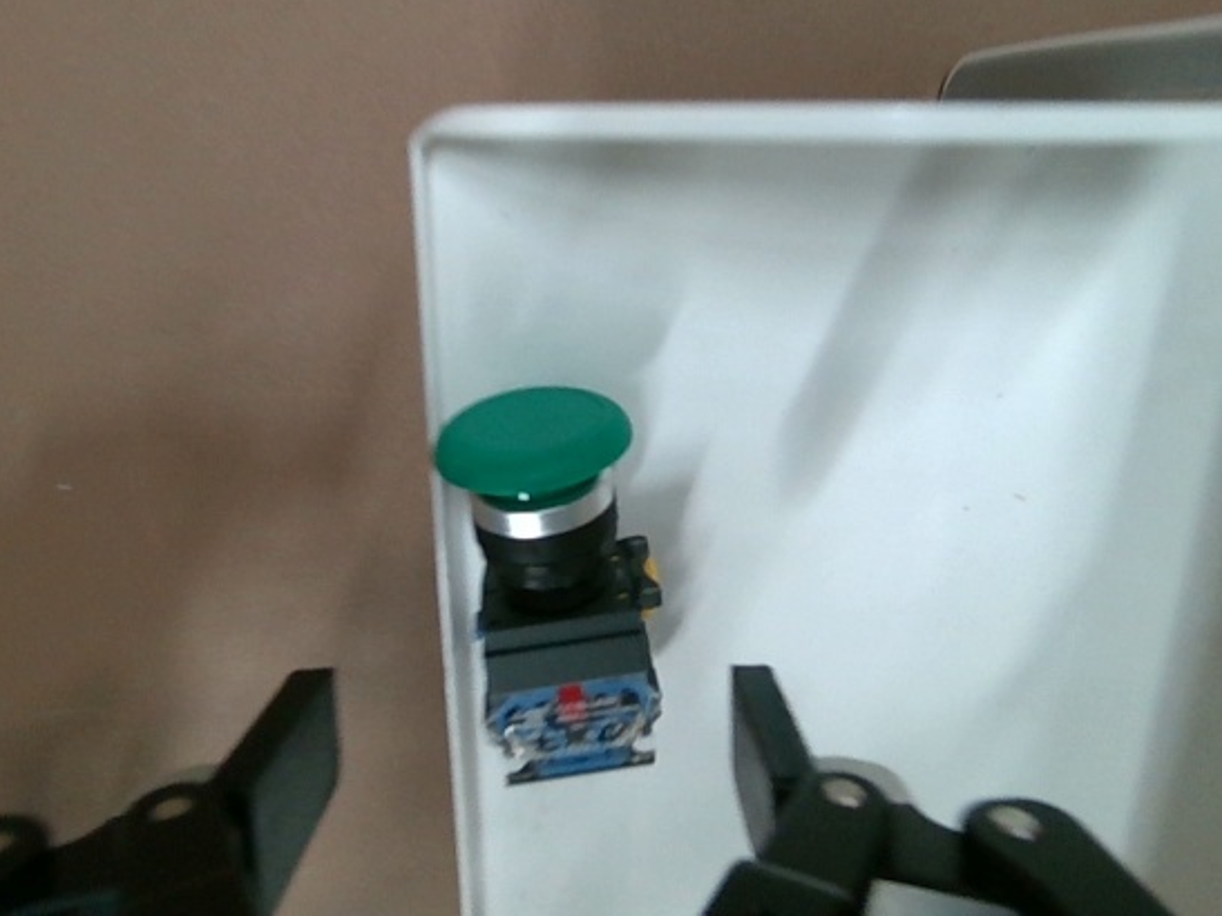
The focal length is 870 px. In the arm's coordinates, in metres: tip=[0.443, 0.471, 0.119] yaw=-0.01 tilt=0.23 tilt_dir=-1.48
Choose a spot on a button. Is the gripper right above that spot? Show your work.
Button: at (541, 581)
Going straight down, the gripper lands at: (535, 654)
Offset right in the picture ≈ 0.002 m
Offset up in the picture ≈ 0.011 m
Picture right, in the arm's axes = (cos(yaw), sin(yaw)) = (cos(-0.01), sin(-0.01)) = (1.000, -0.010)
Picture up, in the arm's axes = (-sin(yaw), cos(yaw)) = (0.010, 1.000)
Move = offset right × picture right + offset up × picture up = 0.002 × (1.000, -0.010) + 0.011 × (0.010, 1.000) = (0.002, 0.011) m
Goal = tip + move = (0.443, 0.471) + (0.002, 0.011) = (0.445, 0.482) m
Distance to move = √(0.002² + 0.011²) = 0.011 m
Lined up (within 0.02 m)? 0.011 < 0.02, so yes
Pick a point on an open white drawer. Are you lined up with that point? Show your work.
Open white drawer: at (941, 401)
Going straight down, the gripper lands at: (535, 654)
Offset right in the picture ≈ 0.105 m
Offset up in the picture ≈ 0.031 m
Picture right, in the arm's axes = (cos(yaw), sin(yaw)) = (cos(-0.01), sin(-0.01)) = (1.000, -0.010)
Picture up, in the arm's axes = (-sin(yaw), cos(yaw)) = (0.010, 1.000)
Move = offset right × picture right + offset up × picture up = 0.105 × (1.000, -0.010) + 0.031 × (0.010, 1.000) = (0.105, 0.030) m
Goal = tip + move = (0.443, 0.471) + (0.105, 0.030) = (0.548, 0.501) m
Distance to move = √(0.105² + 0.030²) = 0.109 m
Lined up (within 0.02 m)? 0.109 ≥ 0.02, so no
